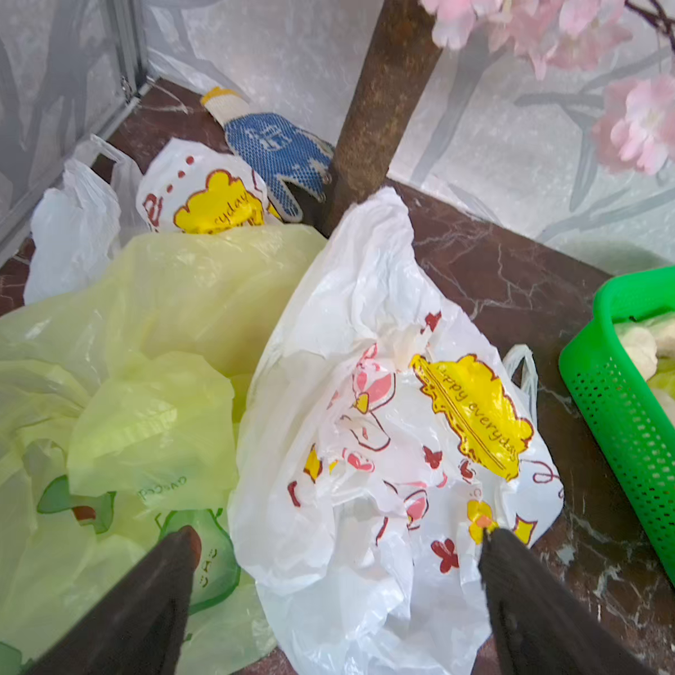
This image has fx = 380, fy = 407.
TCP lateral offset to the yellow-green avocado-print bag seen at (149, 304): 4.0 inches to the left
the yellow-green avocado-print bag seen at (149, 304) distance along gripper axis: 5.1 inches
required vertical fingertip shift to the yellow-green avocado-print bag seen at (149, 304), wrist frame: 0.3 inches up
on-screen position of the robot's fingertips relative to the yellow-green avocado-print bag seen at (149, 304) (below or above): below
